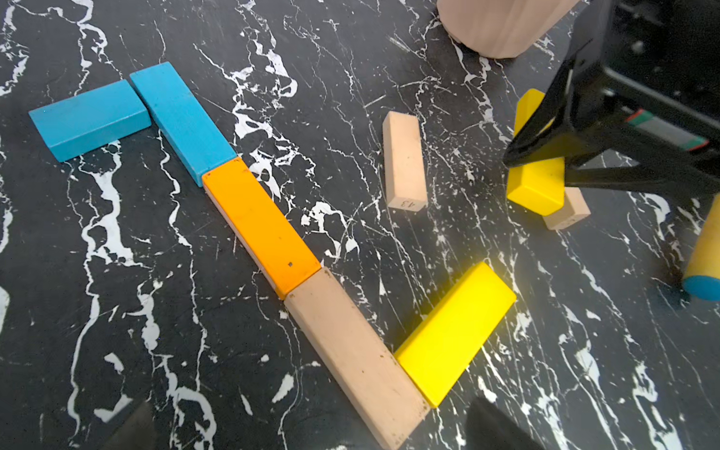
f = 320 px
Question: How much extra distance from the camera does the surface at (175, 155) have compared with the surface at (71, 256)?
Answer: 4.6 cm

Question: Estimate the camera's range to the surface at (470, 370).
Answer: 20.6 cm

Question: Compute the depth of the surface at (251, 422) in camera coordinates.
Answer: 15.4 cm

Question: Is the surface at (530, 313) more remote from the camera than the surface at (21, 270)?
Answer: yes

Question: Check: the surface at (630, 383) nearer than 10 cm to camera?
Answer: no

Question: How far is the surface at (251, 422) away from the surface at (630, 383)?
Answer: 24.4 cm

